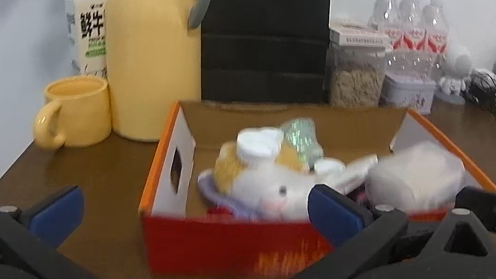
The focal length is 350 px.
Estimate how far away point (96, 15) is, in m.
0.532
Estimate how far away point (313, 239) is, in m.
0.240
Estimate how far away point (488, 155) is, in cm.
43.0
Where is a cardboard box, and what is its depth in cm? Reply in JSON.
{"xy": [187, 242], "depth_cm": 24.8}
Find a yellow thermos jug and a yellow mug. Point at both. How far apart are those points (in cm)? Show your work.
Yellow thermos jug: pixel (155, 14), depth ≈ 44.3 cm
Yellow mug: pixel (74, 118), depth ≈ 46.4 cm
Difference in the image plane ≈ 17.8 cm
Depth difference = 46.4 − 44.3 = 2.1 cm
Straight-line distance = √(difference in the image plane² + depth difference²) = √(17.8² + 2.1²) = 17.9 cm
